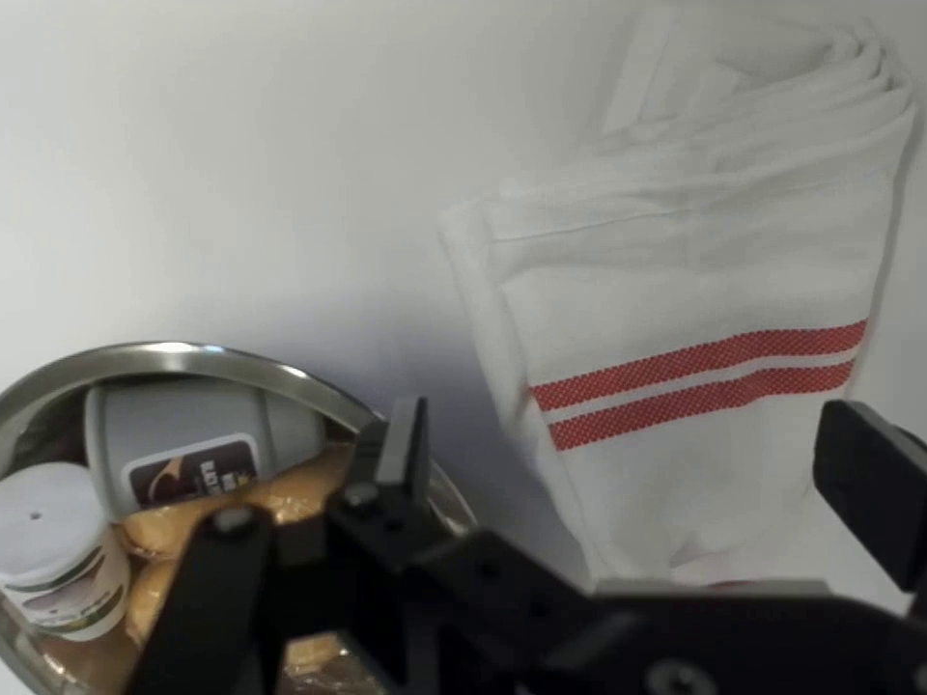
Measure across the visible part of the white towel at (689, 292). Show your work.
Real span ≈ 14.4 cm
Opposite edges: (444, 238), (863, 331)
Apparent span = sqrt((863 - 444)^2 + (331 - 238)^2) = 429 px
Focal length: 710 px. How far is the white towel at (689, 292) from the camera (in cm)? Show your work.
Depth = focal length * real span / apparent span = 710 * 14.4 / 429 = 23.8 cm
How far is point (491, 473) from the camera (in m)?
0.286
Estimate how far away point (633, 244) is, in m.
0.229
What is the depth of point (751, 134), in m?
0.210
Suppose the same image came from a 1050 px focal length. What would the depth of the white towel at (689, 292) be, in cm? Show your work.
Depth = focal length * real span / apparent span = 1050 * 14.4 / 429 = 35.2 cm
